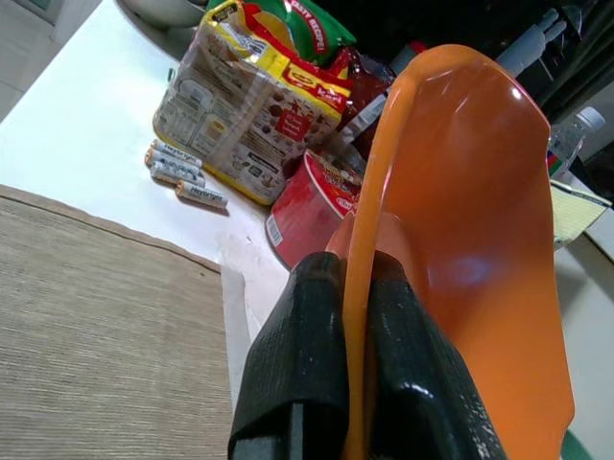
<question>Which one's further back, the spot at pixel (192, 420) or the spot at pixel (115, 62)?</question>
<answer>That would be the spot at pixel (115, 62).</answer>
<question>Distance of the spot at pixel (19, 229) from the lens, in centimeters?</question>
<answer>I'd say 22.1cm.</answer>
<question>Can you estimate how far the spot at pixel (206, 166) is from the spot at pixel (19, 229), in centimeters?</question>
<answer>About 19.3cm apart.</answer>
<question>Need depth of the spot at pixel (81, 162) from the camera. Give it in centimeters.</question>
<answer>Roughly 29.2cm from the viewpoint.</answer>
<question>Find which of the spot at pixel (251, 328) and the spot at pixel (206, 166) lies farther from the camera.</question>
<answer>The spot at pixel (206, 166) is further away.</answer>
